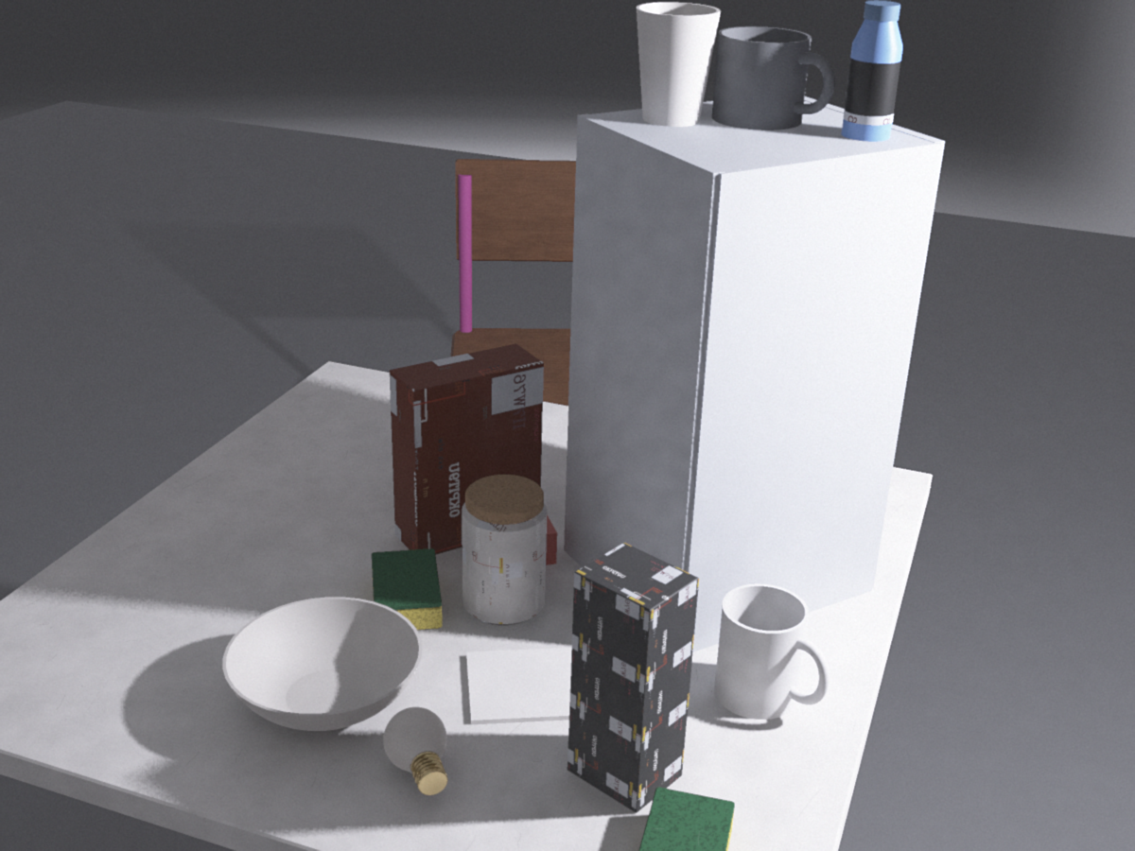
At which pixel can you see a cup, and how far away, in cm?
(674, 60), 117.0 cm

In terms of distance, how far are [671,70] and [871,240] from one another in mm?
238

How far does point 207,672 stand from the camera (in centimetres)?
123.5

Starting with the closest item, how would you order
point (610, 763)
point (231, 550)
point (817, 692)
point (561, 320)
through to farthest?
1. point (610, 763)
2. point (817, 692)
3. point (231, 550)
4. point (561, 320)

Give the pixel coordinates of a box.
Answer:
(630,673)

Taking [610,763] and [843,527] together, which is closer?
[610,763]

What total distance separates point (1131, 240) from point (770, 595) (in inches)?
178.93

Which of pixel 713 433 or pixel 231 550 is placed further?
pixel 231 550

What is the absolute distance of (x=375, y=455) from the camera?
1636 mm

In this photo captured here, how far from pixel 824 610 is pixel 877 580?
0.091 meters

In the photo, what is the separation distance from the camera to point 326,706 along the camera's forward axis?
1189 mm

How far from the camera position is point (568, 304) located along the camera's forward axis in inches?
172.18

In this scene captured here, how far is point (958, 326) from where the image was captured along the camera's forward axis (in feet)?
14.098

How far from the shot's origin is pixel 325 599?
49.57 inches

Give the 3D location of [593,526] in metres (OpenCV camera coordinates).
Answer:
(0.027, 0.106, 1.374)

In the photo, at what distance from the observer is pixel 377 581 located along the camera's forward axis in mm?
1325

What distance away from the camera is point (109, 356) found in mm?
3885

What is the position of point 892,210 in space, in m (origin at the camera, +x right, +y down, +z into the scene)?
(0.294, -0.195, 1.178)

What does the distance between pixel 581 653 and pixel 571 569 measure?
1.152 ft
